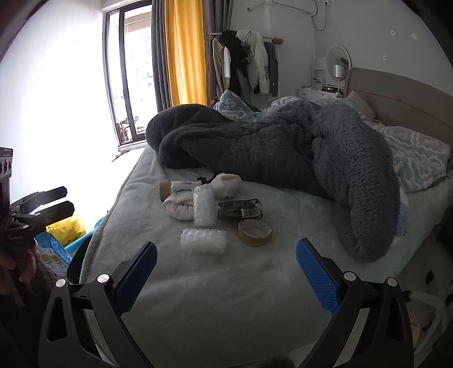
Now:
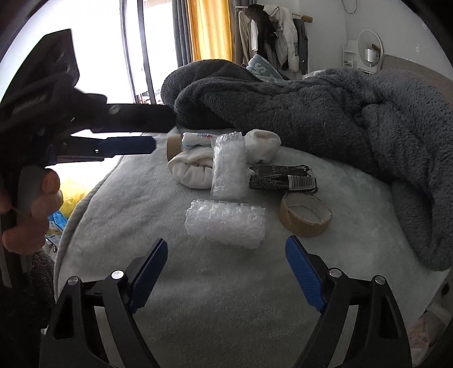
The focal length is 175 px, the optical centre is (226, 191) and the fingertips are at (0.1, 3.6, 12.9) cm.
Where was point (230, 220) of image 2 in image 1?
[206, 239]
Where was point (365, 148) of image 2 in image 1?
[310, 176]
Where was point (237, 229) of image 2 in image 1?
[210, 243]
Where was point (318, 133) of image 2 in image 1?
[271, 169]
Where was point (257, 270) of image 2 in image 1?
[225, 266]
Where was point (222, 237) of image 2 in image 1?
[201, 248]
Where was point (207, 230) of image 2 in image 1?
[193, 245]
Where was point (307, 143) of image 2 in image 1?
[264, 178]
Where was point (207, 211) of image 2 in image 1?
[193, 234]
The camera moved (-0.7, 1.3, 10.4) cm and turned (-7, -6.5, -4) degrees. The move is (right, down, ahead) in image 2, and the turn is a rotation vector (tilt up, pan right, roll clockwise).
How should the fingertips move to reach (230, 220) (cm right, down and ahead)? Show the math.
Match in image 1: (206, 239)
Lens distortion: small
Without the rotation = (206, 239) rotated by (7, 6.5, 4) degrees = (224, 216)
Parallax in x = 224 − 230 = -6 px, too small to triangulate
Depth ≈ 12.8 cm
Right of the camera = (x − centre x) × depth / focal length = (230 − 226) × 12.8 / 175 = 0.3 cm
Down from the camera = (y − centre y) × depth / focal length = (220 − 191) × 12.8 / 175 = 2.1 cm
From the fingertips = (right, down, depth) − fingertips = (0.3, 2.1, 12.8) − (0.1, 3.6, 12.9) = (0.2, -1.5, -0.1) cm
Between the fingers? maybe
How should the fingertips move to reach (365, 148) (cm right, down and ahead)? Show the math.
Match in image 1: (310, 176)
Lens distortion: too large to triangulate
Depth ≈ 21.5 cm
Right of the camera ≈ 23.0 cm
Down from the camera ≈ -7.1 cm
From the fingertips = (right, down, depth) − fingertips = (23.0, -7.1, 21.5) − (0.1, 3.6, 12.9) = (22.9, -10.7, 8.6) cm
Between the fingers? no
